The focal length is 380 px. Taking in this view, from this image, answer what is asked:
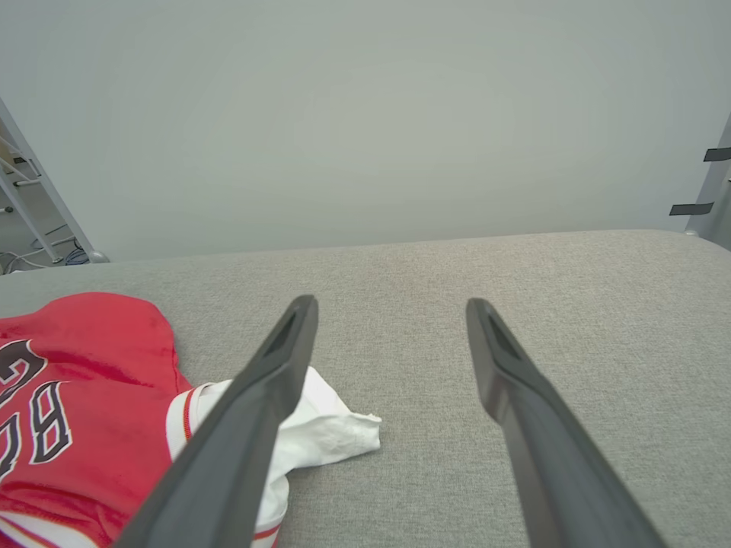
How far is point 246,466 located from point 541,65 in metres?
0.613

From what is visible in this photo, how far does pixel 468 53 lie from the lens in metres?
0.512

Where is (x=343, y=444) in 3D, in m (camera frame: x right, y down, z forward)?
(-0.014, 0.109, 0.236)

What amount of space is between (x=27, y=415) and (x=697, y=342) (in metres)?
0.509

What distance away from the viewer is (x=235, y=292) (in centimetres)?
41.2

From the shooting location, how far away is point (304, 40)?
0.528m

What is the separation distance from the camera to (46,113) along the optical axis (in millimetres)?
646

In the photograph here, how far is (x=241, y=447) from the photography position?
2.60 inches

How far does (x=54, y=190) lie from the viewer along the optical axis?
2.444 feet

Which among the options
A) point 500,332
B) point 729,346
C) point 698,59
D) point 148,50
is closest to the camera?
point 500,332

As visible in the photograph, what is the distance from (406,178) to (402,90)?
0.140 meters

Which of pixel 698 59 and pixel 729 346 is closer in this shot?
pixel 729 346

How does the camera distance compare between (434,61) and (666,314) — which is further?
(434,61)

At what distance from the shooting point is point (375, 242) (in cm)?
71.6

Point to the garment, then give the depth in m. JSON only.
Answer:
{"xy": [43, 395], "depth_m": 0.267}

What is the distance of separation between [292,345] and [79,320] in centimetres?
34.1

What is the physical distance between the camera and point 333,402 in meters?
0.250

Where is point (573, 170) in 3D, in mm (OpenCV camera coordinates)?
(339, -168, 591)
